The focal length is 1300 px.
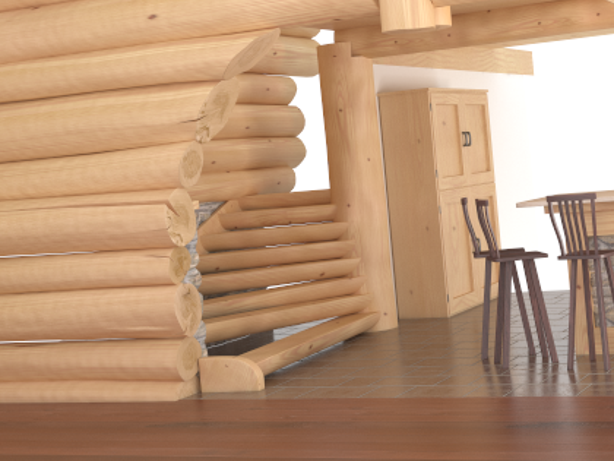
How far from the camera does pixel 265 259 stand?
41.8ft

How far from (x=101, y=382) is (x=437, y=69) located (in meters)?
6.52

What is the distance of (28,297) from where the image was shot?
10.8 metres

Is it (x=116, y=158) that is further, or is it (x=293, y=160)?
(x=293, y=160)

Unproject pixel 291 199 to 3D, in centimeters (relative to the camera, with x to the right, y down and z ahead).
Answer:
(-15, -32, 1338)

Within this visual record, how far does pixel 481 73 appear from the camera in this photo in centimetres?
1665

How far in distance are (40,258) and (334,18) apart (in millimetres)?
3249

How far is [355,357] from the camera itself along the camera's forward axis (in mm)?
11399

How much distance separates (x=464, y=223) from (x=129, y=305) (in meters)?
5.05

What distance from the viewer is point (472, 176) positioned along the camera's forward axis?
1441 centimetres

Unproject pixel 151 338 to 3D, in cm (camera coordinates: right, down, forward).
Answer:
(-122, 85, 1042)

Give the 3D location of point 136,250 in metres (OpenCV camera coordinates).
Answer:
(-1.34, 0.16, 10.37)

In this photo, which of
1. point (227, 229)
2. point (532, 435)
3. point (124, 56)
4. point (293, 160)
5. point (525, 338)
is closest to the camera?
point (532, 435)

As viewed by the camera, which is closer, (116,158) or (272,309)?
(116,158)

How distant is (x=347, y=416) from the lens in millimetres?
8838

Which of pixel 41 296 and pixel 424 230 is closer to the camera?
pixel 41 296

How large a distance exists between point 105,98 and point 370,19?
3.04 m

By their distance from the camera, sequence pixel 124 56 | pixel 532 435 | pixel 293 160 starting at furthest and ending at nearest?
pixel 293 160, pixel 124 56, pixel 532 435

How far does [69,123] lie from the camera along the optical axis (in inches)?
413

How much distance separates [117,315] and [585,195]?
3742 millimetres

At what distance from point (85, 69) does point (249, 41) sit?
1.50m

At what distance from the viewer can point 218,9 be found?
9705 mm

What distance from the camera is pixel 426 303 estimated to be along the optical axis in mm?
13663
